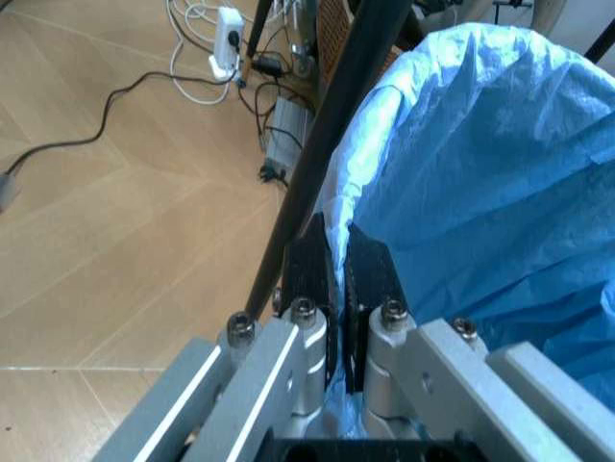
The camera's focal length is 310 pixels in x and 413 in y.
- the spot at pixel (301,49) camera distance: 48.0 inches.
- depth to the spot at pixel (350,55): 13.1 inches.
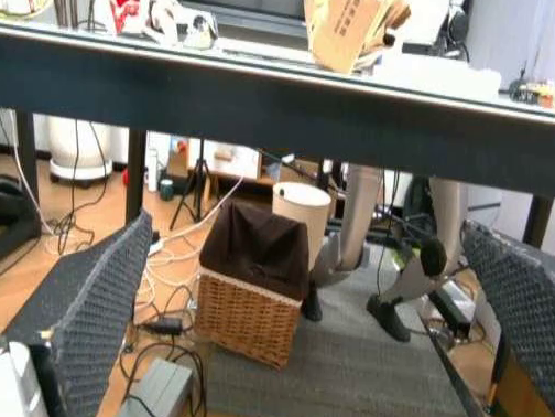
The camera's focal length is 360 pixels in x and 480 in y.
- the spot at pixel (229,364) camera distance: 41.5 inches.
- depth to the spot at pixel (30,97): 10.4 inches.
